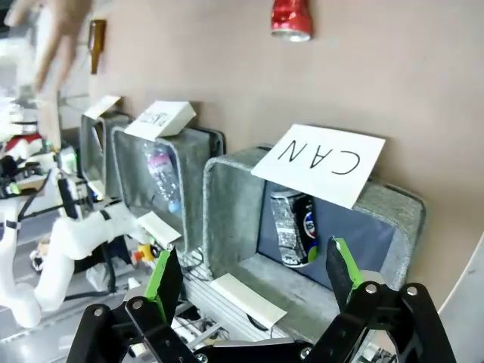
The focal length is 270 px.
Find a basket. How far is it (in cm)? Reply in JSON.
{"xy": [227, 197], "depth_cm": 42.8}
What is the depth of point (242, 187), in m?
0.432
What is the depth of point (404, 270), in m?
0.218
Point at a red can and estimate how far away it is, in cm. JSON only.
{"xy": [291, 20], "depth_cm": 29.0}
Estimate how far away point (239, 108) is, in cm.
43.5
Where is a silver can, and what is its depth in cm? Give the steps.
Location: (291, 222)
Endpoints: (276, 230), (314, 226)
Size in the image = sqrt((314 - 276)^2 + (230 - 226)^2) = 38 px
True size: about 5.4 cm
Depth = focal length * true size / size in the image = 270 * 5.4 / 38 = 38.4 cm
